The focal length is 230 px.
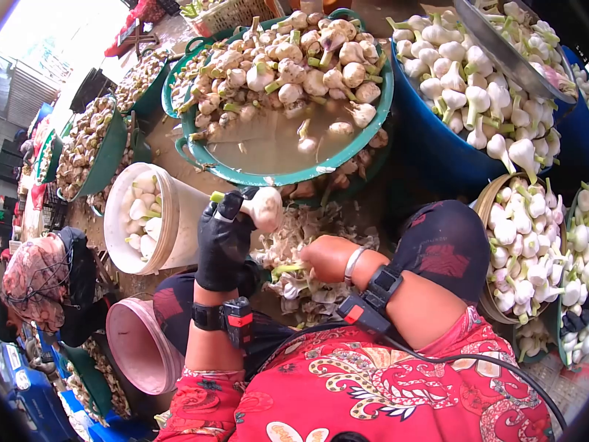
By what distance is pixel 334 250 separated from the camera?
1.021 feet

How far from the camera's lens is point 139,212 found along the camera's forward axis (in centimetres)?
55.7

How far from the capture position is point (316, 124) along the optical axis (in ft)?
1.460

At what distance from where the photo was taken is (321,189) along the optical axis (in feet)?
1.914

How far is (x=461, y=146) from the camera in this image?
0.372m

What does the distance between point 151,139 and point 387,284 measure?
1296 millimetres

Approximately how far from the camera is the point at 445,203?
29.5 cm

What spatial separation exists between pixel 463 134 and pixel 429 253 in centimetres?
30.3

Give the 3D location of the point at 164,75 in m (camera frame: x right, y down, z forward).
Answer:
(-0.746, -0.822, 0.930)

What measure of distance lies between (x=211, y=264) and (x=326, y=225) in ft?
1.504

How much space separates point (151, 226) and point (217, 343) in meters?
0.442

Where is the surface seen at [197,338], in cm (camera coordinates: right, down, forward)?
(-13.4, 16.4, 26.3)

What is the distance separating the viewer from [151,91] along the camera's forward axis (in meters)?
0.926

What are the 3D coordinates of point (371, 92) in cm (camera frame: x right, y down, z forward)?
(15.6, -25.9, 38.5)

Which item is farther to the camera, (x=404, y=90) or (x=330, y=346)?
(x=404, y=90)

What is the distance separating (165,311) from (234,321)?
18.7 centimetres

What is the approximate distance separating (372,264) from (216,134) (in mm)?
450

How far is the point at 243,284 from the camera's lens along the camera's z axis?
55.9cm

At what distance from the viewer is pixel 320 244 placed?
1.077ft
